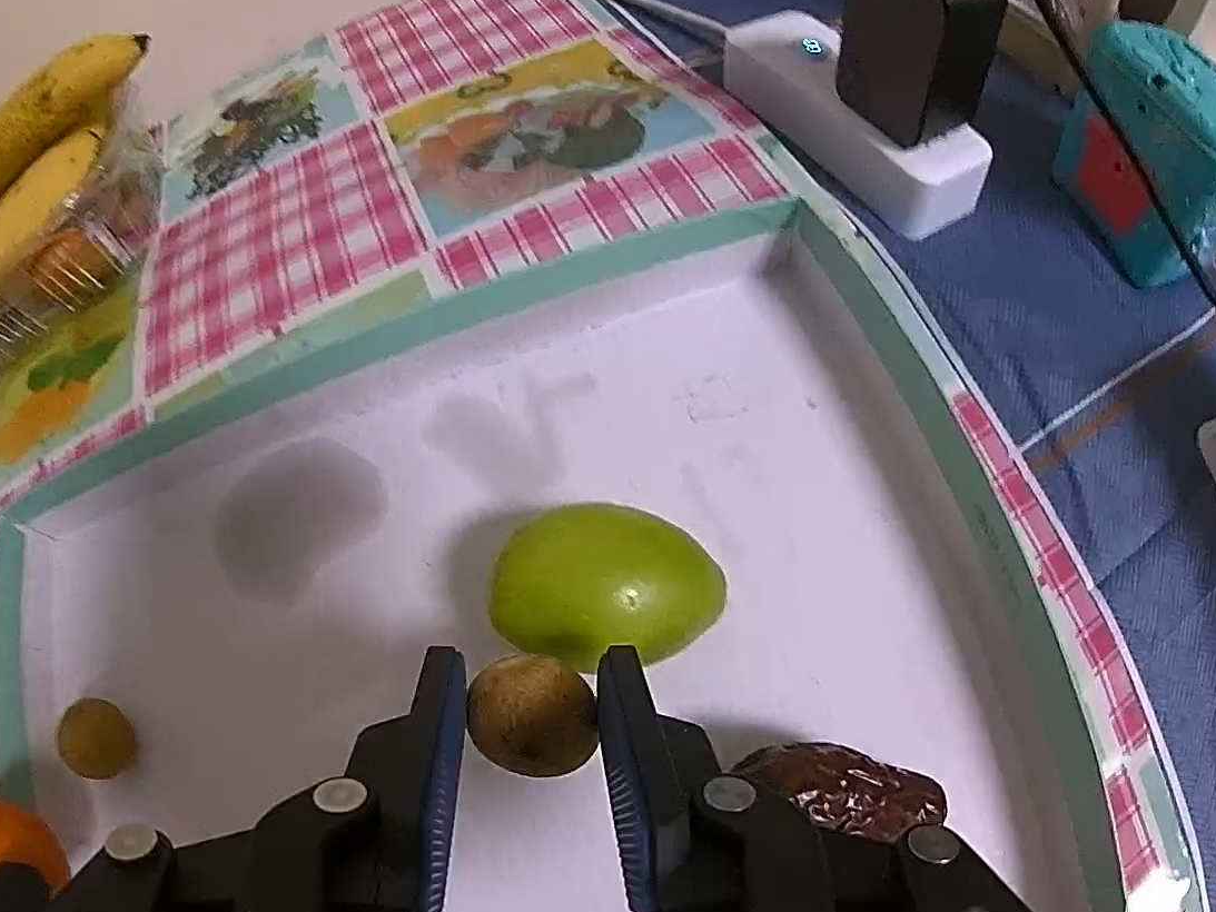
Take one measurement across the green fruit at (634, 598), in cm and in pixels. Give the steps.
Real size ≈ 4.9 cm
Endpoints: (501, 552), (710, 625)
Apparent size = √((710 - 501)² + (625 - 552)²) = 221 px
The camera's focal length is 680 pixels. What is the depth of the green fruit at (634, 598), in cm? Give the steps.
Distance = focal length · real size / apparent size = 680 · 4.9 / 221 = 15.1 cm
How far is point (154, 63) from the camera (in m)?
0.314
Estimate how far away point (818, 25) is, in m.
0.220
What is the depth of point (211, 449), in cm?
20.5
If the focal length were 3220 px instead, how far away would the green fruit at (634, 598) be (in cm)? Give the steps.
Distance = focal length · real size / apparent size = 3220 · 4.9 / 221 = 71.4 cm
